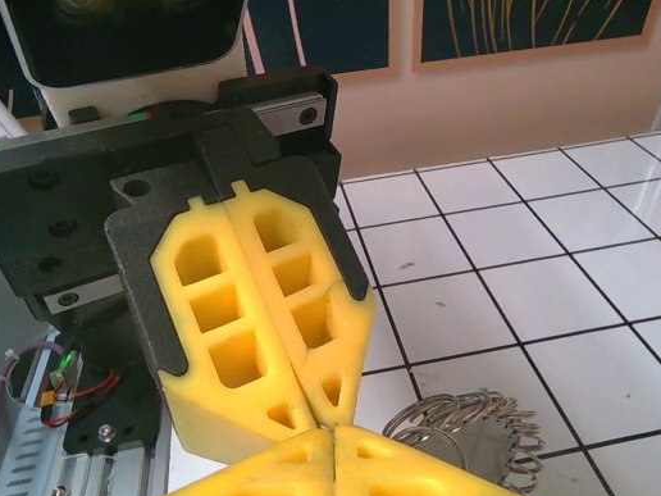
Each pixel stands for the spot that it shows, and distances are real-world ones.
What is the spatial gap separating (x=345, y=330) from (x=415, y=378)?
1.061 feet

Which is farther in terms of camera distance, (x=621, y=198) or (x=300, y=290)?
(x=621, y=198)

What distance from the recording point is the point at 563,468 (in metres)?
0.346

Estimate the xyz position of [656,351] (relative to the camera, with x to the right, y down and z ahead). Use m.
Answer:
(0.271, 0.086, 0.418)

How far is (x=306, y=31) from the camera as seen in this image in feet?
2.031

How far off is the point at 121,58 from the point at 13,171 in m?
0.033

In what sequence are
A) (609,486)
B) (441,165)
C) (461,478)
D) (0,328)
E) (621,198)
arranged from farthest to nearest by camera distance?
(441,165) → (621,198) → (0,328) → (609,486) → (461,478)

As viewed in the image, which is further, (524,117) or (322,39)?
(524,117)

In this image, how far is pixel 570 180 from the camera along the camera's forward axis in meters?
0.627

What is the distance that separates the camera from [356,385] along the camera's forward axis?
108mm

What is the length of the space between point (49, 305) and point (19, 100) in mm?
556

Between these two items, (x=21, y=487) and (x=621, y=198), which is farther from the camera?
(x=621, y=198)

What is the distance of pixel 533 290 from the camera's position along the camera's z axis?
0.484 meters

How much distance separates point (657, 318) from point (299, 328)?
0.448 metres

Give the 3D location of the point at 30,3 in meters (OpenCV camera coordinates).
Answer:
(-0.052, -0.042, 0.088)

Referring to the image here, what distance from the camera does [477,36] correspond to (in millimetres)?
659

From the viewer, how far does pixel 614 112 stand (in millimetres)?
759

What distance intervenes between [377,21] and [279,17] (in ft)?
0.390

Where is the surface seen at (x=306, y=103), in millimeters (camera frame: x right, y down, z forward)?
(-7, -43, 151)

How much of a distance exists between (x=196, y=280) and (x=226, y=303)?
0.012 meters

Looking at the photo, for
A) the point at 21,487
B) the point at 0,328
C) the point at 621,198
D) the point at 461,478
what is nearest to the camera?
the point at 461,478

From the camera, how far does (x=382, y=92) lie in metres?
0.680

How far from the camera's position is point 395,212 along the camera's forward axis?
0.601 meters
